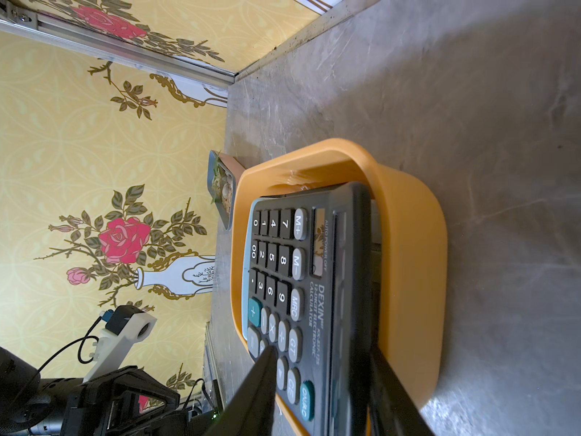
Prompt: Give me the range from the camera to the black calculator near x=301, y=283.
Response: 123mm.

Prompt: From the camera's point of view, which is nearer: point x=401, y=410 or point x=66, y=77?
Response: Point x=401, y=410.

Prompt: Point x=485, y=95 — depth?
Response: 120mm.

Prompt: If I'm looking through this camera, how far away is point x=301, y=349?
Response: 113mm.

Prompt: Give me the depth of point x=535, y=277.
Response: 98mm.

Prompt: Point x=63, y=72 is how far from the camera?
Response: 604mm.

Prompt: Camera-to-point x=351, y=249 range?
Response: 93mm.

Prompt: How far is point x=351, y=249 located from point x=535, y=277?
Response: 88mm.

